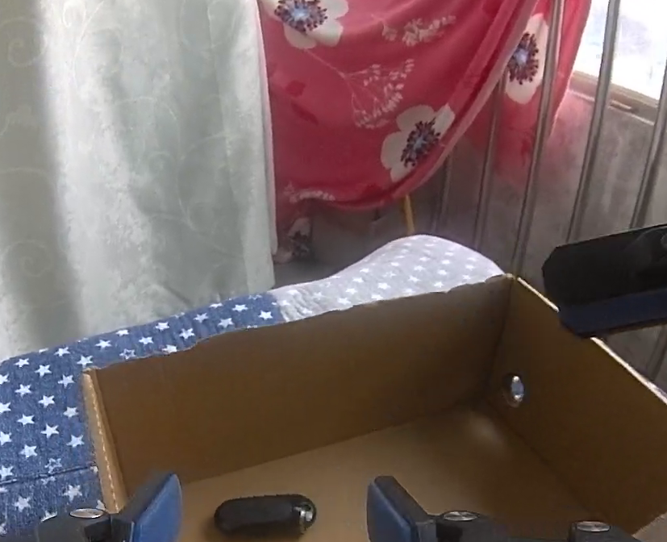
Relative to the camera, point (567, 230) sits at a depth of 1.30 meters.
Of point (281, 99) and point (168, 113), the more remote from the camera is point (281, 99).
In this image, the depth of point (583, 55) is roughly 1.16 meters.
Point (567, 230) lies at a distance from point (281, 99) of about 0.73 meters.
